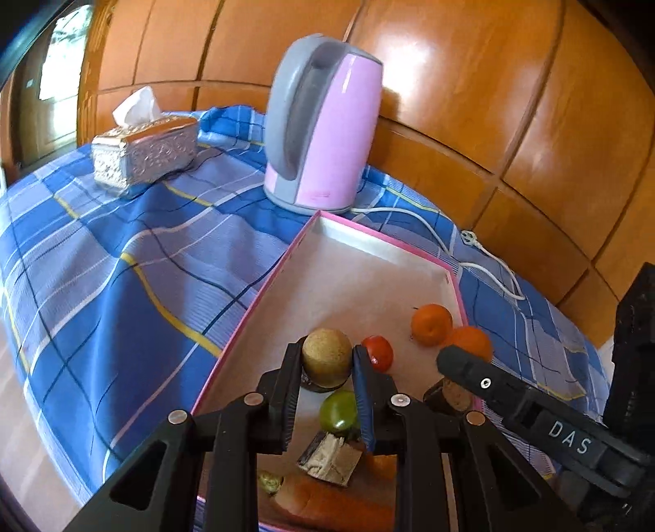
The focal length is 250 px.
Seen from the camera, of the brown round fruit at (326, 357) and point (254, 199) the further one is point (254, 199).
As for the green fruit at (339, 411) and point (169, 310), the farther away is point (169, 310).
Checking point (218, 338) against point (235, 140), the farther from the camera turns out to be point (235, 140).
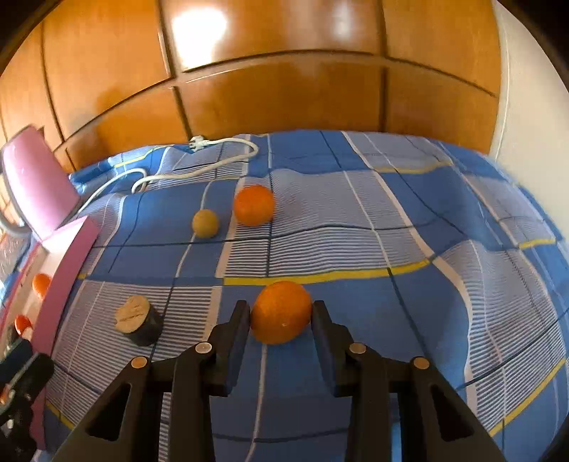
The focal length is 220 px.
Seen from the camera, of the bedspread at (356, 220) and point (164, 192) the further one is point (164, 192).
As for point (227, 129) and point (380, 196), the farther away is point (227, 129).
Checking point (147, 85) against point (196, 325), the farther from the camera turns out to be point (147, 85).
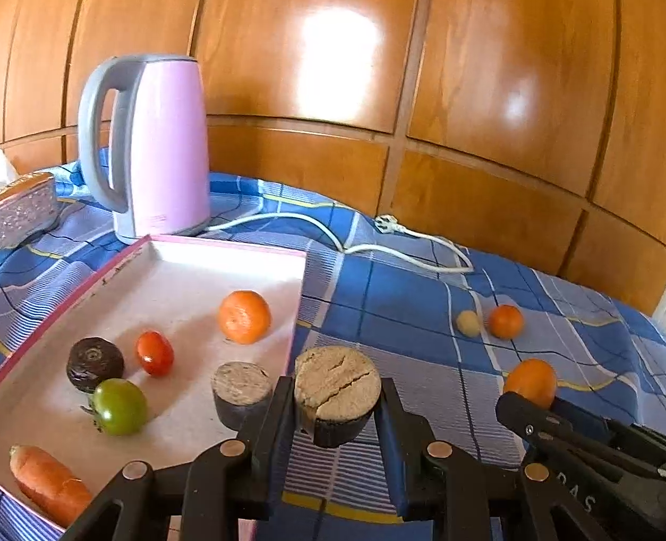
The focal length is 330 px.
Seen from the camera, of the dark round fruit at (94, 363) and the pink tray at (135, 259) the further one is the pink tray.
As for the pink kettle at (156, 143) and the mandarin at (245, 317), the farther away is the pink kettle.
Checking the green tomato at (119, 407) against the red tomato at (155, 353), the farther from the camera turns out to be the red tomato.
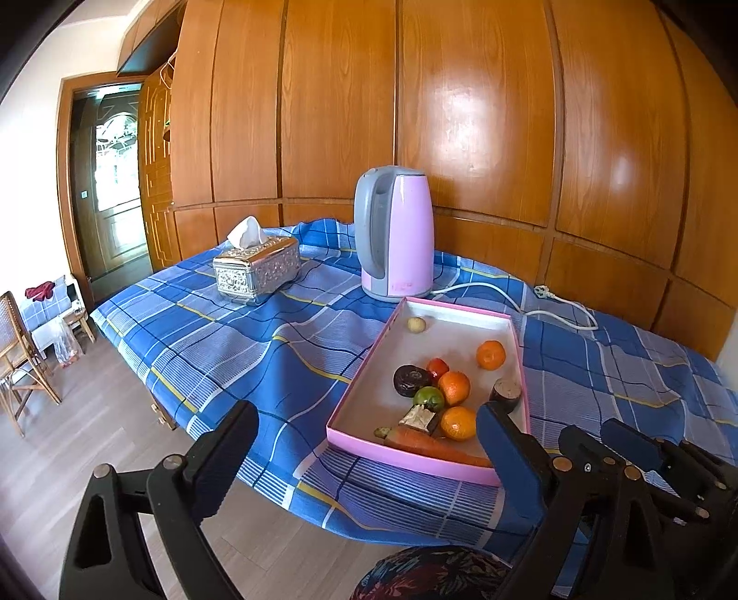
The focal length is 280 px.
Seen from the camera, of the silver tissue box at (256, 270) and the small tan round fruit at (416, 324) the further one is the silver tissue box.
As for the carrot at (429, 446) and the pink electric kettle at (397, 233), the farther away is the pink electric kettle.
